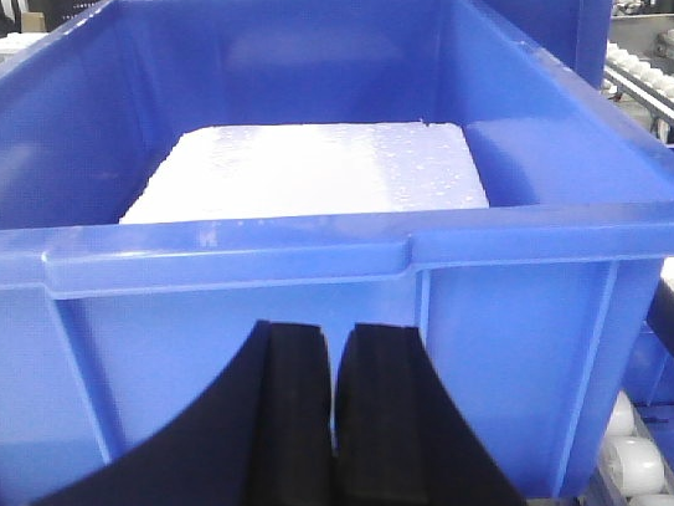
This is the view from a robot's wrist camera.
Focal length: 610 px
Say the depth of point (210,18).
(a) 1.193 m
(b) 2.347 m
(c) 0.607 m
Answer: (c)
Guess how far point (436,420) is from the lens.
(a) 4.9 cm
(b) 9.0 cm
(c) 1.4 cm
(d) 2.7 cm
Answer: (b)
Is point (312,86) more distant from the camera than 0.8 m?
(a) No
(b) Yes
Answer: (a)
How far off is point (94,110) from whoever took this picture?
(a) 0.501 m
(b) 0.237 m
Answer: (a)
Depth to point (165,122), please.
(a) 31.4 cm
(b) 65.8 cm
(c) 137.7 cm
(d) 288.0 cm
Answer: (b)
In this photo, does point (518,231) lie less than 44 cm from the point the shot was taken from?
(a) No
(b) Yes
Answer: (b)
